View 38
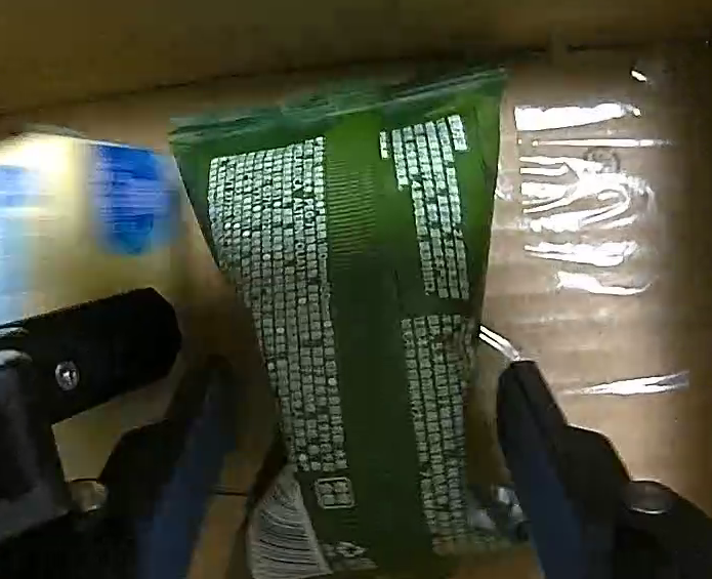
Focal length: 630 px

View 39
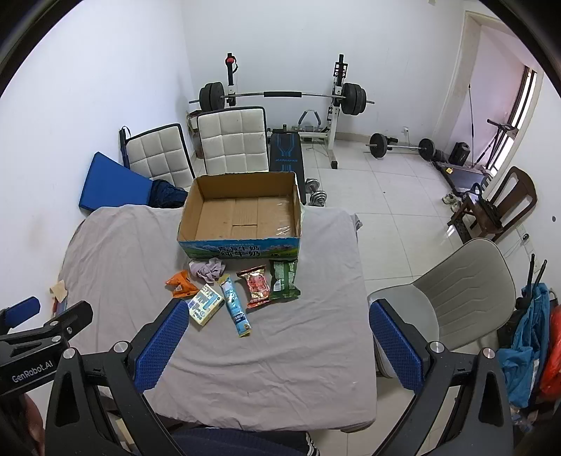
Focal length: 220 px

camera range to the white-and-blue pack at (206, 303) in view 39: 0.50 m.
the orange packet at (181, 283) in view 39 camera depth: 0.53 m.
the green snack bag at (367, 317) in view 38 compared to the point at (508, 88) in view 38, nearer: The green snack bag at (367, 317) in view 38.
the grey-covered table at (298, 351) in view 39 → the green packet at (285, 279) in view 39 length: 0.19 m.
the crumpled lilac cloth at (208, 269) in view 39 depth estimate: 0.56 m.
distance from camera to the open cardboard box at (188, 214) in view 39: 0.61 m.
